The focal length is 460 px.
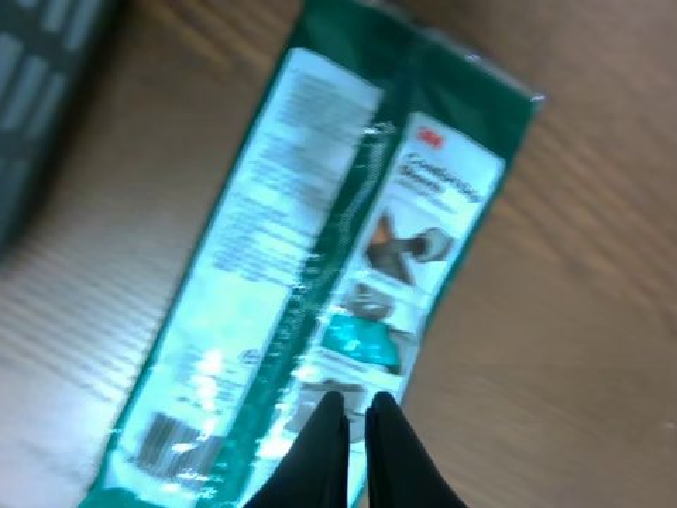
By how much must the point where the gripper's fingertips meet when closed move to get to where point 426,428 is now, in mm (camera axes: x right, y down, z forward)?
(50, 69, 173)

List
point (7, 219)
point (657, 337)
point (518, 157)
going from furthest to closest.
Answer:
point (657, 337) > point (518, 157) > point (7, 219)

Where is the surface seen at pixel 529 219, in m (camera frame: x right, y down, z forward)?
(0.113, -0.020, 0.267)

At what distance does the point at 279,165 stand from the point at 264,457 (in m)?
0.150

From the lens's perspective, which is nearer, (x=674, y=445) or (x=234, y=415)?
(x=234, y=415)

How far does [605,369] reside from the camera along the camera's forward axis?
0.285 m

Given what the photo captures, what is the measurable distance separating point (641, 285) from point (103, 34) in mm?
336

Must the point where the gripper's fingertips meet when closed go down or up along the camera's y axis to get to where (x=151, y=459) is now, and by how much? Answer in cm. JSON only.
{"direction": "down", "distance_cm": 6.9}

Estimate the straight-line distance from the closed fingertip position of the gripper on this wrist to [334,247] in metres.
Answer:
0.143

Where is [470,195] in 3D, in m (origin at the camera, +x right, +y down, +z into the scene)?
(0.072, -0.032, 0.249)

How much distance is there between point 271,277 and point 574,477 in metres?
0.235

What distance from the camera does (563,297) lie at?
27.5 cm

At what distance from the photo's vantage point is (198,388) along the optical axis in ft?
0.756

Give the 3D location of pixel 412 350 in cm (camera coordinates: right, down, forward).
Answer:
(4.1, 5.3, 25.2)

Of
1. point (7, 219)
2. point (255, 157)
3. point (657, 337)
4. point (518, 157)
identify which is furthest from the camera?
point (657, 337)

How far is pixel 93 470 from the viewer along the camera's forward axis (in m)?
0.239

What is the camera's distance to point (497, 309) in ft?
0.881

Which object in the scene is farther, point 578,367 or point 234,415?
point 578,367

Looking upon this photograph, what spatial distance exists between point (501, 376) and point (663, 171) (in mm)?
164

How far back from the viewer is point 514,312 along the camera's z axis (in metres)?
0.270

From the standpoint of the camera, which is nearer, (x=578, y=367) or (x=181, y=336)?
(x=181, y=336)

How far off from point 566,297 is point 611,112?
115 millimetres

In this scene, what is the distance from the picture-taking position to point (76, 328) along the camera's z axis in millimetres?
231

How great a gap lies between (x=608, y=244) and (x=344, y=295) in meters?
0.171

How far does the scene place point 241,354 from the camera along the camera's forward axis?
23.2 cm

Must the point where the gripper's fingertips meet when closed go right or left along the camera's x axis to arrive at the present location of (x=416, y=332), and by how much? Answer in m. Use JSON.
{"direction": "right", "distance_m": 0.041}

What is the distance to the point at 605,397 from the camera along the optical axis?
28.6 centimetres
